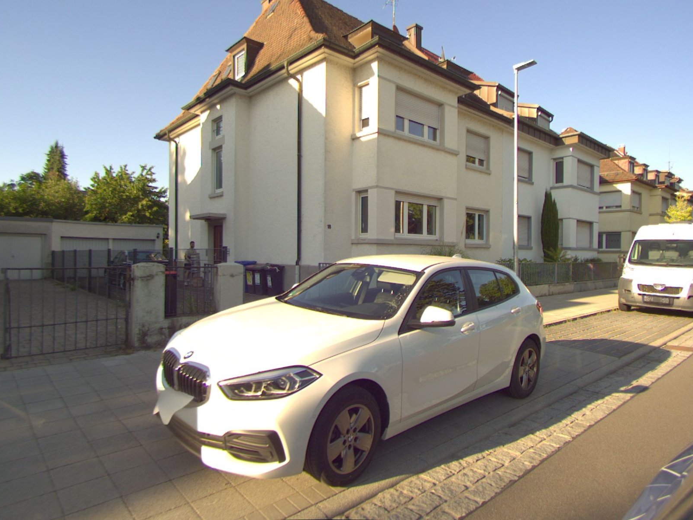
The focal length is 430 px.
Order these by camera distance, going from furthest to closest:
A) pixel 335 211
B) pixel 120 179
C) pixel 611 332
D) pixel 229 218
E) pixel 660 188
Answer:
pixel 660 188, pixel 120 179, pixel 229 218, pixel 335 211, pixel 611 332

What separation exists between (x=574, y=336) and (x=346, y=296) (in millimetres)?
5369

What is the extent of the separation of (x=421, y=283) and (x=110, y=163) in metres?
34.8

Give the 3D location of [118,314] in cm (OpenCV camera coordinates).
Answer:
(-320, 74, 592)

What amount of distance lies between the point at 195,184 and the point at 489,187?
12.7 meters

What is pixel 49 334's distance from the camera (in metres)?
7.13

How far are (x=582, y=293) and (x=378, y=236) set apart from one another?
8604 millimetres

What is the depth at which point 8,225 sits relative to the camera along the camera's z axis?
19188mm

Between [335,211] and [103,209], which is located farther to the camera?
[103,209]

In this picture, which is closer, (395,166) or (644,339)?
(644,339)

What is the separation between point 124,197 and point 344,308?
31.4 meters

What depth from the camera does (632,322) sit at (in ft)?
33.5

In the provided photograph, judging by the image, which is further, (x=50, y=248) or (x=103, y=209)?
(x=103, y=209)

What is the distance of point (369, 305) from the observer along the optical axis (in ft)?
16.2

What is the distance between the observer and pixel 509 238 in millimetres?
19678

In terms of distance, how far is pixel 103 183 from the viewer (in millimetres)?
31125

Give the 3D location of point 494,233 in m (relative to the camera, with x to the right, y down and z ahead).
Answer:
(6.36, -1.09, 18.78)

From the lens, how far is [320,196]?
40.6 feet

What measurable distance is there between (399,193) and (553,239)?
37.8 feet

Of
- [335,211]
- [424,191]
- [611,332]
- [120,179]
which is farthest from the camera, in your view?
[120,179]

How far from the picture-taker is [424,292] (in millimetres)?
3563

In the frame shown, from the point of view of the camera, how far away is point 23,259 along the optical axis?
19.7m

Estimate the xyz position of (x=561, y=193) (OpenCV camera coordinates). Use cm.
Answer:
(1101, -332, 2249)
